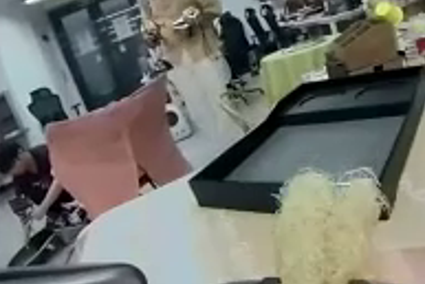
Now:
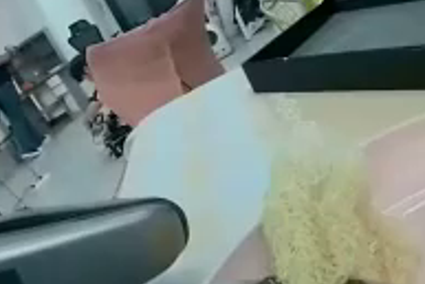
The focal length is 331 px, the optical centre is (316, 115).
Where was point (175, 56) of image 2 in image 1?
[132, 139]
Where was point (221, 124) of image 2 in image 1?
[166, 235]
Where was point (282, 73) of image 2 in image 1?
[223, 192]
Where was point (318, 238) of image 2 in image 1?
moved
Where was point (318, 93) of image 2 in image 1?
[253, 213]
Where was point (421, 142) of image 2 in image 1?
hidden
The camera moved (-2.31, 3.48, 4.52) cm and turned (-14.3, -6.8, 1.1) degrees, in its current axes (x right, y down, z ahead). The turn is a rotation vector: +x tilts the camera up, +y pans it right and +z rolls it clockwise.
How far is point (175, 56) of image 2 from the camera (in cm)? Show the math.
Match in image 1: (132, 139)
Lens distortion: too large to triangulate
Depth by eye ≈ 138.1 cm
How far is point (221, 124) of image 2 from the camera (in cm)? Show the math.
Match in image 1: (166, 235)
Lens distortion: too large to triangulate
Depth by eye ≈ 31.3 cm
